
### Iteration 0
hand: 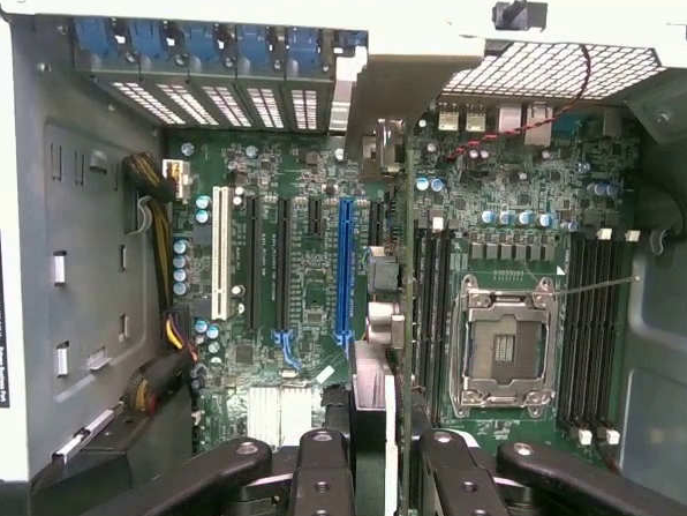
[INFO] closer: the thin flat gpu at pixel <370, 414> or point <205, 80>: The thin flat gpu at pixel <370, 414>
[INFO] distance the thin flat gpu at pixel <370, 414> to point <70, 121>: 173 millimeters

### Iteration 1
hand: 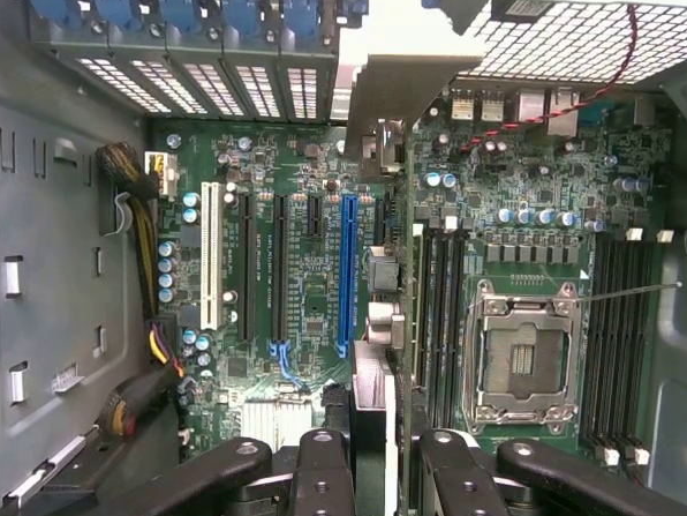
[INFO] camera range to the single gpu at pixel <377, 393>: 125 millimeters
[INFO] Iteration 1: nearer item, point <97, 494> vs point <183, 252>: Point <97, 494>
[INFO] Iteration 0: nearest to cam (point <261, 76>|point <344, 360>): Point <261, 76>
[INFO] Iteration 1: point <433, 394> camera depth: 287 millimeters
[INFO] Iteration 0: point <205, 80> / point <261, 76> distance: 25 millimeters
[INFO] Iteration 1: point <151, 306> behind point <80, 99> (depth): 74 millimeters
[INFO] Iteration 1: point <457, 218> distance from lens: 280 millimeters
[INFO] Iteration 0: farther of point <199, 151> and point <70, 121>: Point <199, 151>
